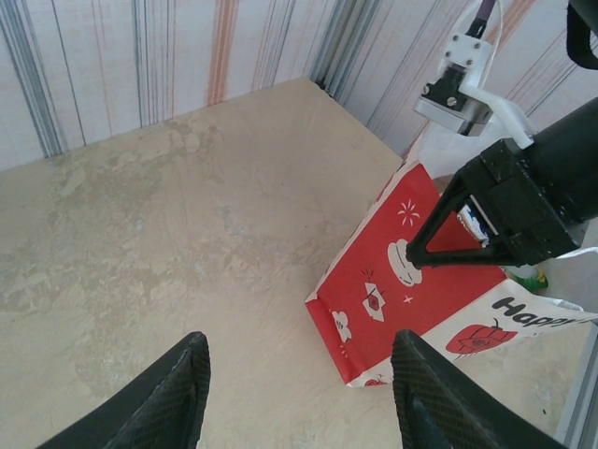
Comparing the spot at (37, 160) with the spot at (418, 342), the object at greater depth is the spot at (37, 160).
As the crow flies, the spot at (37, 160) to the spot at (529, 258) is 55.6 cm.
The real-world distance between the spot at (328, 299) and the spot at (418, 342) is approximately 35.0 cm.
The depth of the spot at (177, 81) is 55.3 cm.
Between the spot at (290, 387) and the spot at (273, 226), the one that lies farther from the camera is the spot at (273, 226).
Weighing the spot at (328, 299) against the spot at (529, 258) for camera distance, the nearer is the spot at (529, 258).
